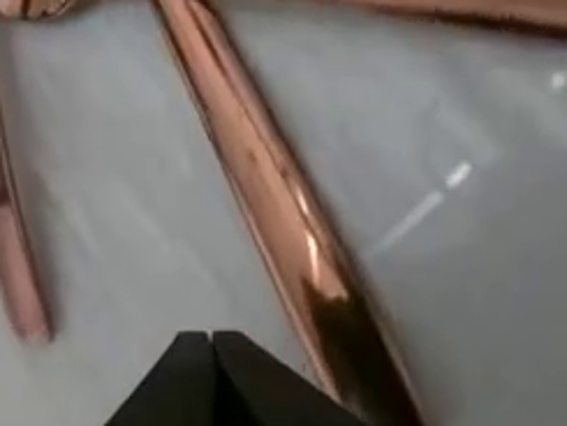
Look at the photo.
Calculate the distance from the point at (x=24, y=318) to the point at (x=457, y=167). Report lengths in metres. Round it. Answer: 0.09
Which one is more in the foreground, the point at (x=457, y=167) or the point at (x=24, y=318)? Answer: point at (x=457, y=167)
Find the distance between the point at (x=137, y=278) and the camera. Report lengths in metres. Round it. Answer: 0.15
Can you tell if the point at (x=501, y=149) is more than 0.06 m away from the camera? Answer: Yes
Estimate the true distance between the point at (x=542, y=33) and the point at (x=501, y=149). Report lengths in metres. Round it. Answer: 0.02
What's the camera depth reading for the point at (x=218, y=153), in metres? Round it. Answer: 0.14
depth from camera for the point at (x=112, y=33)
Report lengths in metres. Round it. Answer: 0.15
